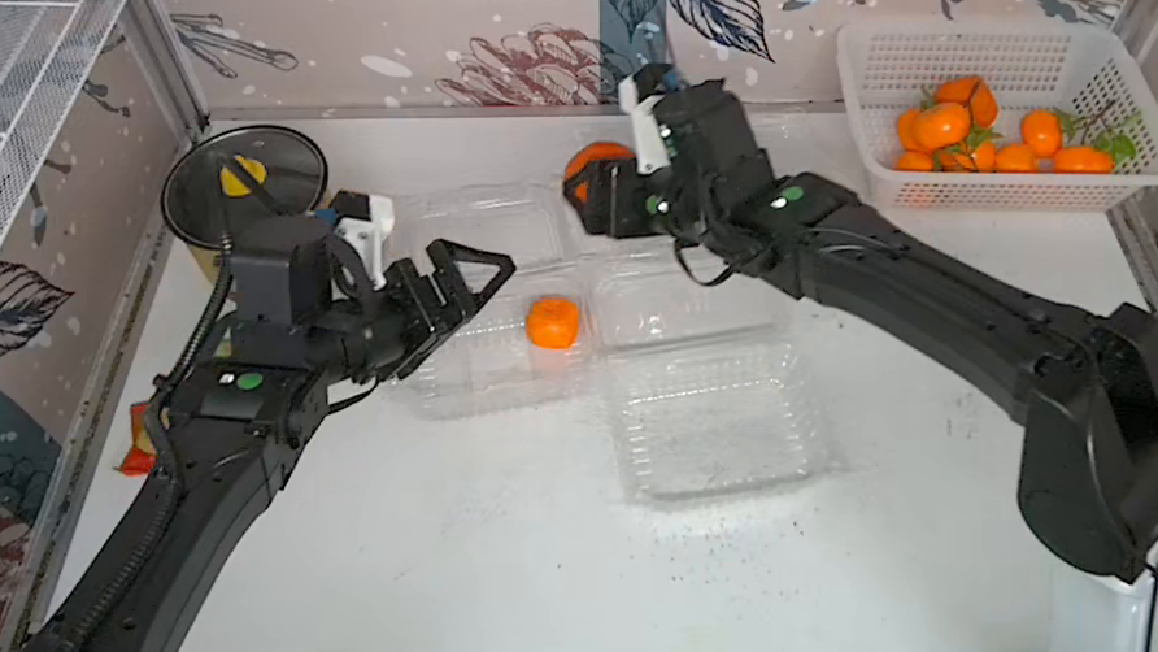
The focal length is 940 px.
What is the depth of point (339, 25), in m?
1.183
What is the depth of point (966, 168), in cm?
110.0
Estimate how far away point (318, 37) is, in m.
1.187
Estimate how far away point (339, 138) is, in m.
1.267
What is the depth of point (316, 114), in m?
1.256
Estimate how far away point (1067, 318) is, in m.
0.532
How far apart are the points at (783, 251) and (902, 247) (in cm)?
7.8
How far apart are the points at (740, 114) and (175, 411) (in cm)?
42.3
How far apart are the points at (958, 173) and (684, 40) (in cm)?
36.8
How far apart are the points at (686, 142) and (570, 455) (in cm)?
39.5
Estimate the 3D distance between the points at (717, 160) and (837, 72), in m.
0.518
